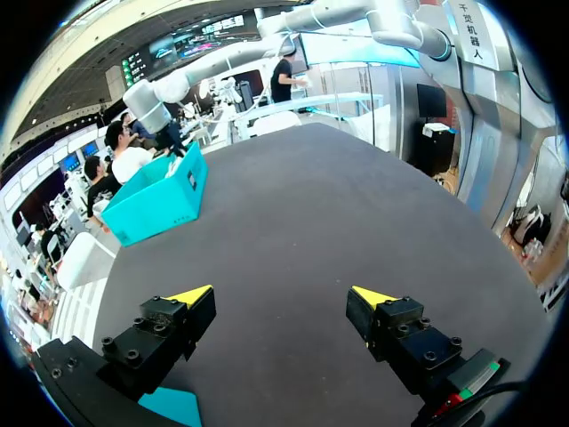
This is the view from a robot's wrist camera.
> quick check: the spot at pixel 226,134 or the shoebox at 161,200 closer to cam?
the shoebox at 161,200
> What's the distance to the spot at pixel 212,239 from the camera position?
about 39.3 centimetres
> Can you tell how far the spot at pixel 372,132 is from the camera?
about 178.6 centimetres
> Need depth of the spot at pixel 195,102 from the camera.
about 477.4 centimetres
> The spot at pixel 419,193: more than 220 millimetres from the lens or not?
yes
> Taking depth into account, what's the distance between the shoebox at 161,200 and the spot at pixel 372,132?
about 210.7 centimetres
